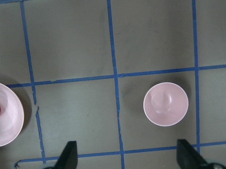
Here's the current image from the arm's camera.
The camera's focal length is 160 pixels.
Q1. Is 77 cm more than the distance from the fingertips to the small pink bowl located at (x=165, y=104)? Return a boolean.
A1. True

